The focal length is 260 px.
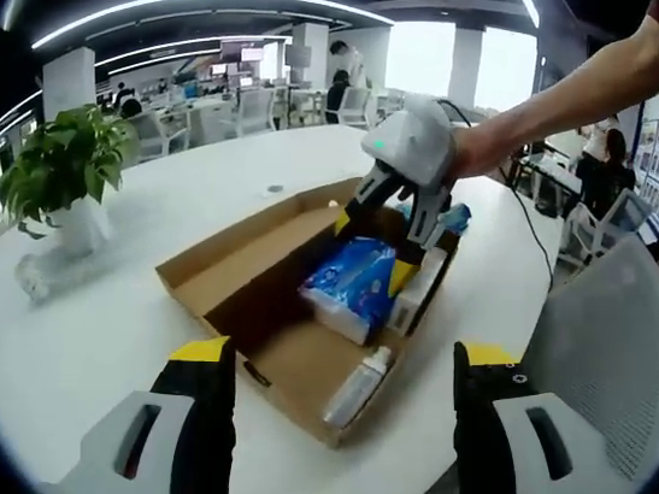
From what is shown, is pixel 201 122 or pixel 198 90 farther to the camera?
pixel 198 90

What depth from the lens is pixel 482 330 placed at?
29.4cm

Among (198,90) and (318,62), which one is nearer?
(198,90)

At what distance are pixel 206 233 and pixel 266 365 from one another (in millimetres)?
294

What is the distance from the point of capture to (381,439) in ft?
0.64

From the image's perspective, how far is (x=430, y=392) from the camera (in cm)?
23.2

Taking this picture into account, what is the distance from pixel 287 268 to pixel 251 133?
2.59 m

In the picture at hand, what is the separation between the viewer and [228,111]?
8.307 ft

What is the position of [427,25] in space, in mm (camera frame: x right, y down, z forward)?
(1994, -4593, 3519)

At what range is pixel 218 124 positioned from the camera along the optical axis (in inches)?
97.79

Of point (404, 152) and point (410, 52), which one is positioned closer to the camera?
point (404, 152)

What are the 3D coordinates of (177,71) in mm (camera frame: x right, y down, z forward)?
(-3679, -4091, 4187)

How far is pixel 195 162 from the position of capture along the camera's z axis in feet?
2.53

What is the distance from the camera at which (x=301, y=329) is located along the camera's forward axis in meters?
0.30

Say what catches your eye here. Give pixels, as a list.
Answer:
- white pot (84, 227)
- large round white table (123, 306)
- open brown corrugated-cardboard shoe box (258, 272)
- grey mesh-backed office chair (617, 366)

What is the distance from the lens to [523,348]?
0.26m

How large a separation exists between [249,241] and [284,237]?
57 millimetres

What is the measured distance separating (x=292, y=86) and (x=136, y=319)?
157.39 inches
